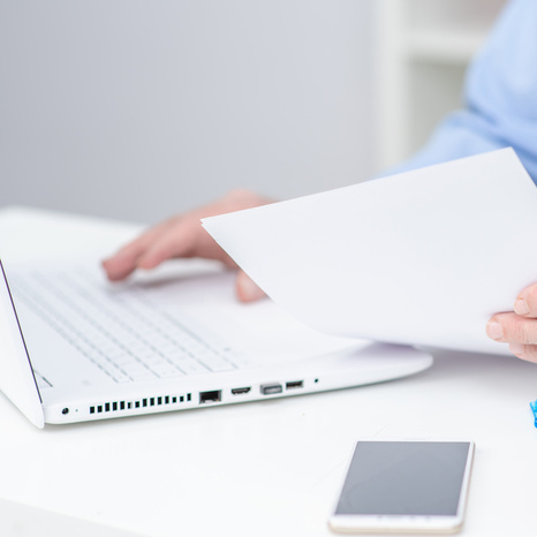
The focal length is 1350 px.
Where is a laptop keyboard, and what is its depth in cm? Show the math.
Location: (122, 327)
Endpoints: (14, 284), (247, 364)
Size in pixels = sqrt((247 - 14)**2 + (364 - 284)**2) = 246 px
True size ~ 18.8 cm
Depth = focal length * true size / size in pixels = 1350 * 18.8 / 246 = 103.2 cm
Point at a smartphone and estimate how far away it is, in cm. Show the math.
Location: (405, 488)
Endpoints: (337, 503), (469, 473)
Size in pixels = sqrt((469 - 337)**2 + (503 - 473)**2) = 135 px
True size ~ 8.0 cm
Depth = focal length * true size / size in pixels = 1350 * 8.0 / 135 = 80.0 cm
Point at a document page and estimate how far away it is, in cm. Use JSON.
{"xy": [403, 252], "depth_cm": 87.0}
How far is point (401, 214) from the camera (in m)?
0.846
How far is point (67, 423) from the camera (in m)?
0.896
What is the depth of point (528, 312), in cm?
87.6
